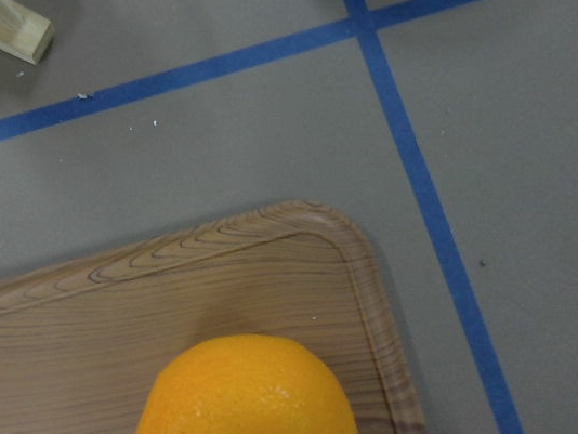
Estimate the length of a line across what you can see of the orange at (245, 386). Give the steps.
Actual span ≈ 6.3 cm
Opposite edges: (153, 386), (340, 386)
Span in the image = 340 − 153 = 187 px
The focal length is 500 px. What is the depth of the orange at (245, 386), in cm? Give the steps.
Depth = focal length × actual span / span in the image = 500 × 6.3 / 187 = 16.8 cm
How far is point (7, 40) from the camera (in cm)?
21.7
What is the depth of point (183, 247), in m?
0.211
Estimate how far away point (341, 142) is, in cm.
23.0
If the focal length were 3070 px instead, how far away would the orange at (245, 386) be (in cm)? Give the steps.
Depth = focal length × actual span / span in the image = 3070 × 6.3 / 187 = 103.4 cm
